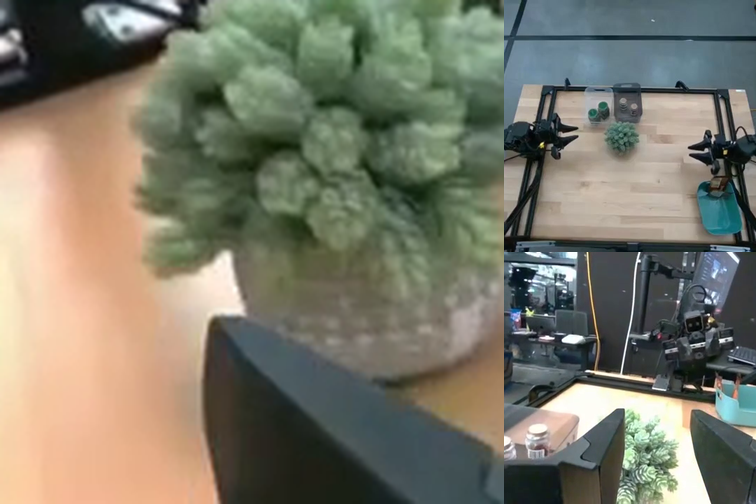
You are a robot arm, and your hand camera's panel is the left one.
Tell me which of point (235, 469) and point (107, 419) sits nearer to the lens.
Point (235, 469)

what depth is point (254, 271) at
Approx. 38.6 centimeters

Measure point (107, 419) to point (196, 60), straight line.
Approx. 15.0 centimeters

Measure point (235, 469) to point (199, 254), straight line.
Approx. 29.1 centimeters

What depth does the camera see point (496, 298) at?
Approx. 41.0 centimeters

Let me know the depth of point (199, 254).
Approx. 39.0 centimeters

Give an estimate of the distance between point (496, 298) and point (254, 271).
Approx. 8.5 centimeters

